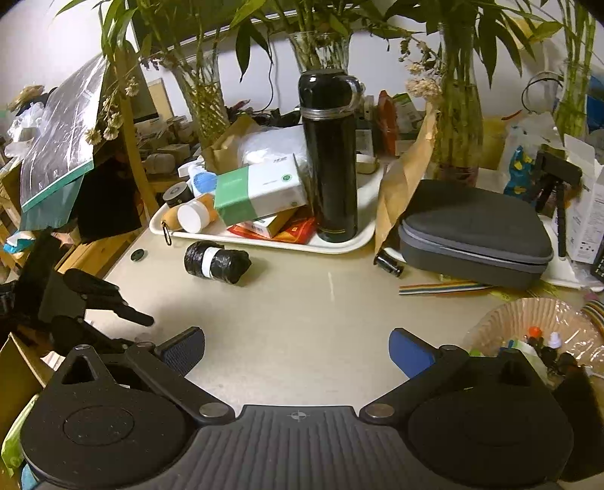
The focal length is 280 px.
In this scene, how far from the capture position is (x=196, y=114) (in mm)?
503

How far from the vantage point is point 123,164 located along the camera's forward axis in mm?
681

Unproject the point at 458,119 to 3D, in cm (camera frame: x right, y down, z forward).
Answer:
(26.0, -23.1, 36.4)

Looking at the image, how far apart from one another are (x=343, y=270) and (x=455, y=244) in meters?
0.157

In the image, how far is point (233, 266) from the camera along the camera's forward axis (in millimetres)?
375

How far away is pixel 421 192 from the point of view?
34.6 cm

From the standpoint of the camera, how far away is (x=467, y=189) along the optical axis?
34.3 centimetres

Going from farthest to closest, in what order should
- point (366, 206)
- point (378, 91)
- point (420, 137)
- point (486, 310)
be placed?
point (378, 91), point (366, 206), point (420, 137), point (486, 310)

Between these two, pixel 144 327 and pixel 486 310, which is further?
pixel 144 327

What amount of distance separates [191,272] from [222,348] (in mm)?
136

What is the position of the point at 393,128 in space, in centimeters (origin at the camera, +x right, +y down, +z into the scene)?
(25.6, -36.0, 67.4)

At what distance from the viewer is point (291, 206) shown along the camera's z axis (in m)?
0.419

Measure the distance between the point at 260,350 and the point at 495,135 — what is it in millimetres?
644

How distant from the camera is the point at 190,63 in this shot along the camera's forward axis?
41.0 cm

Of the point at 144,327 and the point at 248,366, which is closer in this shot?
the point at 248,366

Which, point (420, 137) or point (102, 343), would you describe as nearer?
point (102, 343)

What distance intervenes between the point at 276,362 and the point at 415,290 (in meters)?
0.193

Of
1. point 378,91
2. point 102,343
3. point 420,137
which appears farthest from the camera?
point 378,91

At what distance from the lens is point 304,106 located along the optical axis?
29.1 centimetres

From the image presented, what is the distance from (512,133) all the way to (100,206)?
94.4 centimetres

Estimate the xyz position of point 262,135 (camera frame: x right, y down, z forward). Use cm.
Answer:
(-7.4, -26.1, 53.9)

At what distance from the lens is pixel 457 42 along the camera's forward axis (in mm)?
282

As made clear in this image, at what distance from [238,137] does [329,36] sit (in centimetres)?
30.0
